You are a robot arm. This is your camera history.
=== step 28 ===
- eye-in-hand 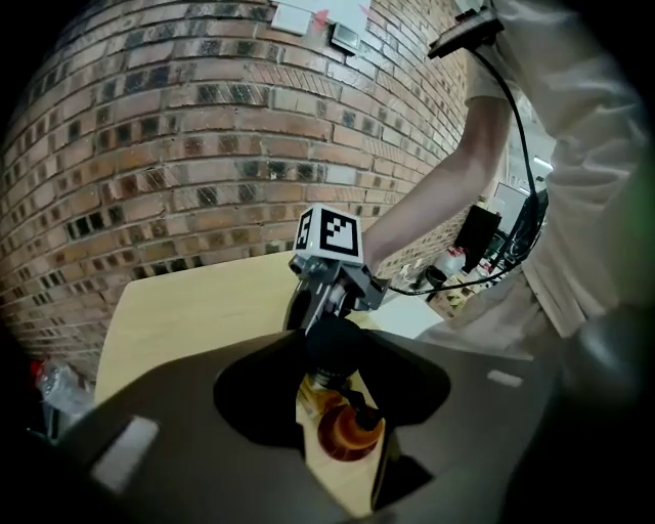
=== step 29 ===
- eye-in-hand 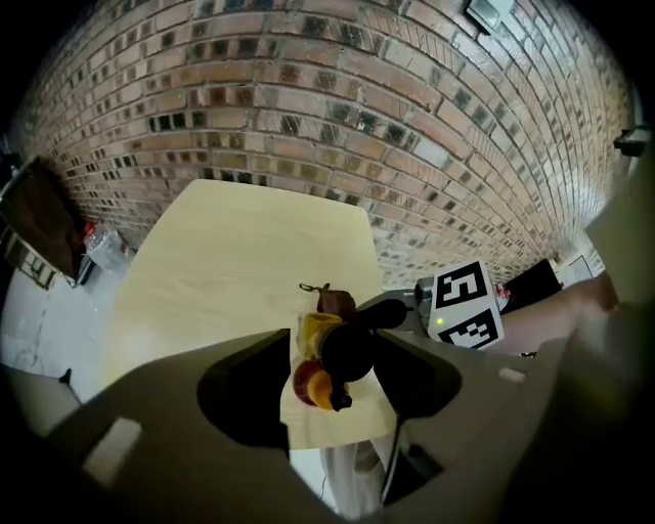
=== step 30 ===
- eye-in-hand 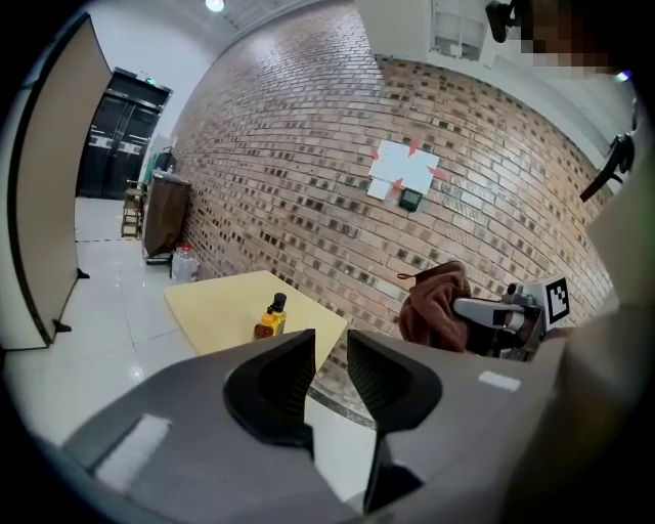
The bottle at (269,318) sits 372 millimeters from the camera.
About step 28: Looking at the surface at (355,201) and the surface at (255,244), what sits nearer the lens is the surface at (255,244).
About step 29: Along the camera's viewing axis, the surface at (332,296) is 219 millimeters out.
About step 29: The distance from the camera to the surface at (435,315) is 127 millimeters.
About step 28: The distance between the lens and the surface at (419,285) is 1580 millimeters.
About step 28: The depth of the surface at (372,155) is 479 millimeters.
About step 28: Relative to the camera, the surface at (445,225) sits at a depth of 1232 millimeters.
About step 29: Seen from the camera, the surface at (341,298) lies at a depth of 217 millimeters.
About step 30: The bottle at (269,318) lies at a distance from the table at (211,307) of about 303 millimeters.
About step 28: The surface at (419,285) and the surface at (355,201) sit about 1466 millimeters from each other.
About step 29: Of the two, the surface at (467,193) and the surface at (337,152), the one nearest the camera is the surface at (337,152).
